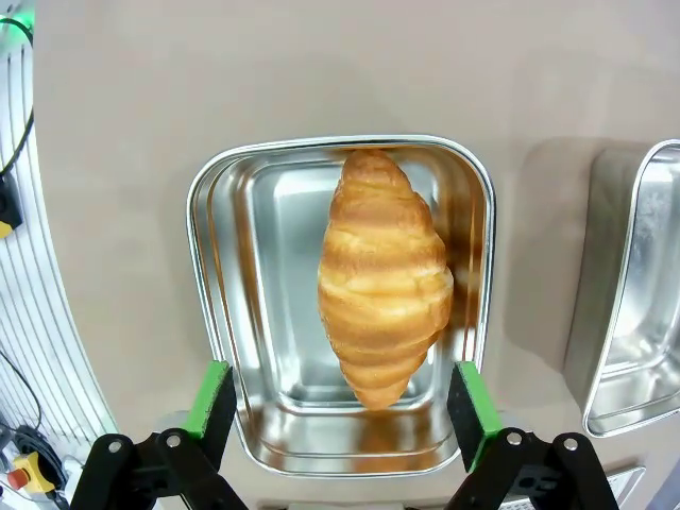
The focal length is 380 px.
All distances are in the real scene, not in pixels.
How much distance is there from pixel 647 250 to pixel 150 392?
0.379 metres

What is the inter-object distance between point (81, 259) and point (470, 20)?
285 mm

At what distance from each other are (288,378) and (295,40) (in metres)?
0.203

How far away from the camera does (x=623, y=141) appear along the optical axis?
0.181 m

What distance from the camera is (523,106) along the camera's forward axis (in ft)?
0.594

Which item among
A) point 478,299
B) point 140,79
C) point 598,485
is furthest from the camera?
point 140,79

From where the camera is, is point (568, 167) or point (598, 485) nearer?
point (598, 485)

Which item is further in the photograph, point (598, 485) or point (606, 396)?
point (606, 396)

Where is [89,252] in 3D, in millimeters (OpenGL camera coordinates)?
(-172, 7, -225)

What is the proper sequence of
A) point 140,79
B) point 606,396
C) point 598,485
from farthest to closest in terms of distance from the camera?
point 606,396, point 140,79, point 598,485

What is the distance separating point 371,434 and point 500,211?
15.6cm

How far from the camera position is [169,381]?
0.257m

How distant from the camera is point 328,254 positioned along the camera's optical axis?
0.181 meters

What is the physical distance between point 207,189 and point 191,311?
0.109 metres

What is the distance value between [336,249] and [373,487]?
0.222 m

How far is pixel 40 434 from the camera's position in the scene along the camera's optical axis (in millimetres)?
513

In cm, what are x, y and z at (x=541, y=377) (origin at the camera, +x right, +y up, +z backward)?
(14.1, -8.1, -23.8)

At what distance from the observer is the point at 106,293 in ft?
0.771

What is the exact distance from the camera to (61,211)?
216 mm

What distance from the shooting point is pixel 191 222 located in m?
0.152

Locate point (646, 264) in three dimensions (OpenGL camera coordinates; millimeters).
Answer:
(212, -1, -209)

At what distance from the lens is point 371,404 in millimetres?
215

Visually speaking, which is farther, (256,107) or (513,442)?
(256,107)
